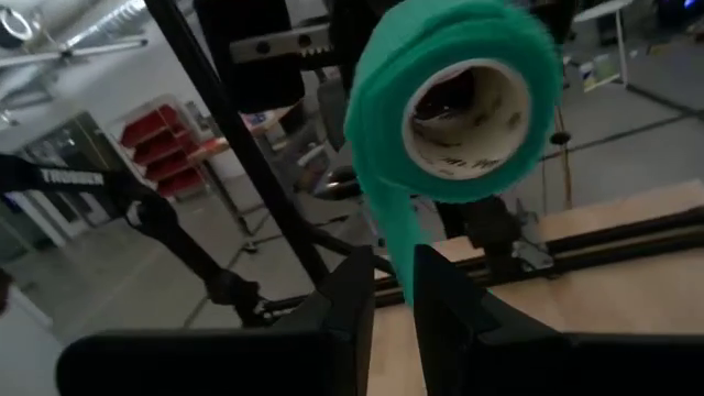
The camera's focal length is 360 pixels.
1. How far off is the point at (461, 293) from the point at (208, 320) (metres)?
Going straight from the point at (208, 320) to the point at (461, 293) covers 2.76 m.
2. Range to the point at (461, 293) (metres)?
The range from the camera to the point at (461, 293) is 0.07 m.
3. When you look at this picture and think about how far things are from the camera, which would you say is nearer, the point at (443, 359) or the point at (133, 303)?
Of the two, the point at (443, 359) and the point at (133, 303), the one nearest the camera is the point at (443, 359).
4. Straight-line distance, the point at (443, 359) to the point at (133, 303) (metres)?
The distance from the point at (443, 359) to the point at (133, 303) is 3.95 m.
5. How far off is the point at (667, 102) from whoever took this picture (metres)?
Along the camera's viewing axis, the point at (667, 102) is 2.47 m out.
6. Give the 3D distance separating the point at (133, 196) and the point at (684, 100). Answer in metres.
The point at (133, 196) and the point at (684, 100) are 3.26 m apart.
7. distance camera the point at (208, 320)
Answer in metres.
The picture puts the point at (208, 320) at a depth of 2.49 m.
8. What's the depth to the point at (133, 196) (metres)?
The camera is separated from the point at (133, 196) by 0.65 m.
